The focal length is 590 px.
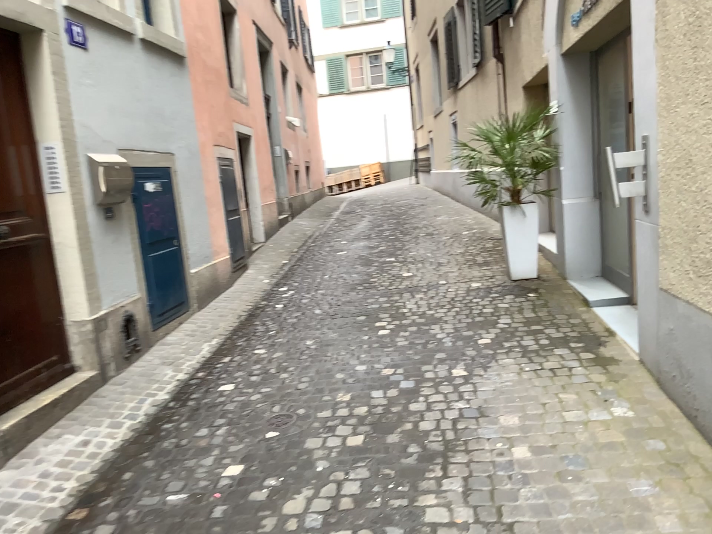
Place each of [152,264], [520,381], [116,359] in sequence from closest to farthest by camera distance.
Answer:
[520,381] < [116,359] < [152,264]

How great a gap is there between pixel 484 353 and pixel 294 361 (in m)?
1.28

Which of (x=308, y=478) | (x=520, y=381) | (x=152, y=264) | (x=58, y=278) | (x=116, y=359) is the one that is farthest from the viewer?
(x=152, y=264)

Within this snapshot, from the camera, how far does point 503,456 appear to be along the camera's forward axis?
2.62m

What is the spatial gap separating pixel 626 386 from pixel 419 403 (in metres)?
1.08

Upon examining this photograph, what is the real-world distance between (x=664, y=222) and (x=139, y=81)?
3729 millimetres

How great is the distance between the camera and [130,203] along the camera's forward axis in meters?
4.26

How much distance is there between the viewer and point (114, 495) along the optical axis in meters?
2.69

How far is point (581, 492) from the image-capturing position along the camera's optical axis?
231 centimetres

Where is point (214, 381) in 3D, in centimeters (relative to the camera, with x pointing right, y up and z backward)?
(-89, -75, -387)

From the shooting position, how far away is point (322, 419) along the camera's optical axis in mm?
3172

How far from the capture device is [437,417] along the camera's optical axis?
120 inches

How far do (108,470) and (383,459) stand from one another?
136 centimetres

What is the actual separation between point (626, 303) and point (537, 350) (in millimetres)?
1040

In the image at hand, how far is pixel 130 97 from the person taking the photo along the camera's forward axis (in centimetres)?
438

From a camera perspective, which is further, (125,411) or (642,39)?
(125,411)

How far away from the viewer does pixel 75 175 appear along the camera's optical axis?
3736 millimetres

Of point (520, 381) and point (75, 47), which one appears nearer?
point (520, 381)

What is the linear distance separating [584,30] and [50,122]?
3.73 m

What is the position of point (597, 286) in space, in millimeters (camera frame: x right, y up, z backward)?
(2058, -159, -4895)

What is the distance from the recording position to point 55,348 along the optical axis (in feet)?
12.1

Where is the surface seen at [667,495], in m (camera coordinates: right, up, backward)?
(1.20, -0.86, -2.23)

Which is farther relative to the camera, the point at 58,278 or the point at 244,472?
the point at 58,278
